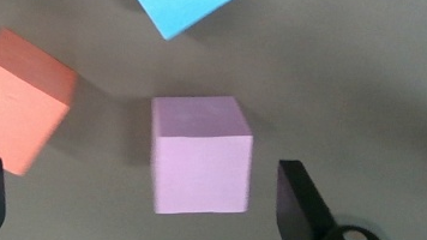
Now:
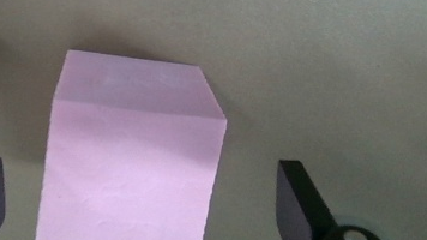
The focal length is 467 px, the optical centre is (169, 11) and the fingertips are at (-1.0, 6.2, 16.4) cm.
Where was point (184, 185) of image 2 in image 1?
[231, 173]
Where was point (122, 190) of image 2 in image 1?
[199, 178]
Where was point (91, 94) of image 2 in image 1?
[175, 129]
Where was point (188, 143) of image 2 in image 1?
[231, 151]
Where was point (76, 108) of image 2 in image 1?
[169, 140]
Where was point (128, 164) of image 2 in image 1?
[200, 165]
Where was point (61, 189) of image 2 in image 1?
[167, 181]
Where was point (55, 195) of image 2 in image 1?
[164, 185]
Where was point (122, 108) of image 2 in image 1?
[194, 136]
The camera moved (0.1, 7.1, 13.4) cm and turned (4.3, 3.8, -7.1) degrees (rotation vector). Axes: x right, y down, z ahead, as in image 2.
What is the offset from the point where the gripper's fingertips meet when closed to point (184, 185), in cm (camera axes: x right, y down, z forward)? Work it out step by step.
Same point in image 1: (231, 173)
Lens distortion: small, but the shift is too small to rely on once the turn is undone
Depth by eye ≈ 16.8 cm
Right of the camera = (x - centre x) · depth / focal length = (184 - 169) · 16.8 / 467 = 0.5 cm
Down from the camera = (y - centre y) · depth / focal length = (185 - 11) · 16.8 / 467 = 6.3 cm
From the fingertips = (right, down, depth) - fingertips = (0.5, 6.3, 16.8) - (-1.0, 6.2, 16.4) = (1.5, 0.1, 0.4) cm
Would the fingertips close on that exact spot? yes
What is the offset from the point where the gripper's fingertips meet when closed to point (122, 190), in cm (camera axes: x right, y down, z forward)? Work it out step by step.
Same point in image 1: (199, 178)
Lens distortion: small, but the shift is too small to rely on once the turn is undone
Depth by eye ≈ 16.6 cm
Right of the camera = (x - centre x) · depth / focal length = (122 - 169) · 16.6 / 467 = -1.7 cm
Down from the camera = (y - centre y) · depth / focal length = (190 - 11) · 16.6 / 467 = 6.4 cm
From the fingertips = (right, down, depth) - fingertips = (-1.7, 6.4, 16.6) - (-1.0, 6.2, 16.4) = (-0.7, 0.2, 0.2) cm
Would the fingertips close on that exact spot? yes
